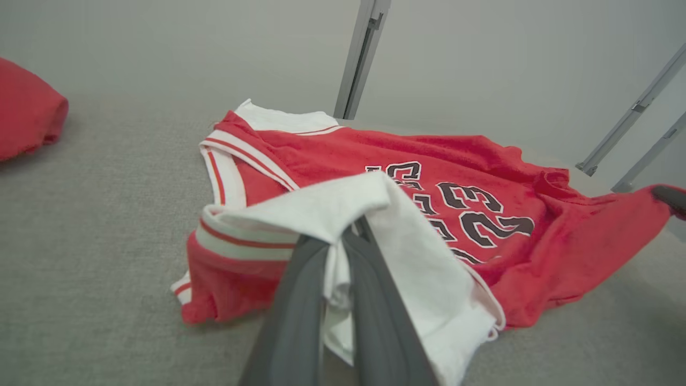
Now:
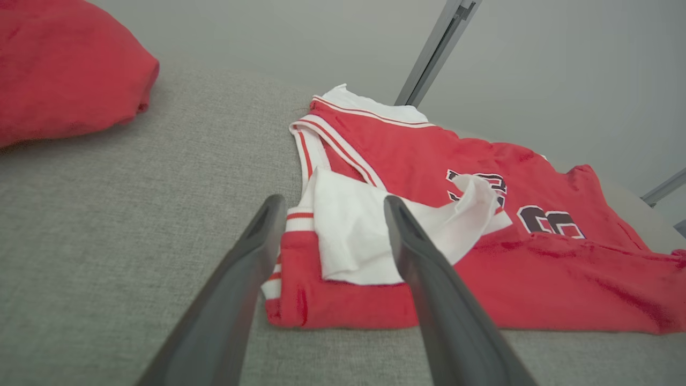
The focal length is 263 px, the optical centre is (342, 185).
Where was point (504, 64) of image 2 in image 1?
[423, 63]
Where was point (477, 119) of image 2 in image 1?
[414, 116]
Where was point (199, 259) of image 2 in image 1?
[88, 247]
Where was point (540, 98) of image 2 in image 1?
[465, 88]
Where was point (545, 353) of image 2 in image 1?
hidden
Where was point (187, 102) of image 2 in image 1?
[98, 130]
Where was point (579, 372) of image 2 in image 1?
hidden
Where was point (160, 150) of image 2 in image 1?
[65, 170]
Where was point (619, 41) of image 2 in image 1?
[521, 26]
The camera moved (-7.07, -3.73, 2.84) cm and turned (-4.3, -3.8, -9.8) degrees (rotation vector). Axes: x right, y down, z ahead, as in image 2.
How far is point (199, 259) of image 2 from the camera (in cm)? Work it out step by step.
Same point in image 1: (88, 247)
Lens distortion: too large to triangulate
Depth by eye ≈ 13.2 cm
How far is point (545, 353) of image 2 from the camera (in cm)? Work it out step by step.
Same point in image 1: hidden, so can't triangulate
Depth by eye ≈ 15.6 cm
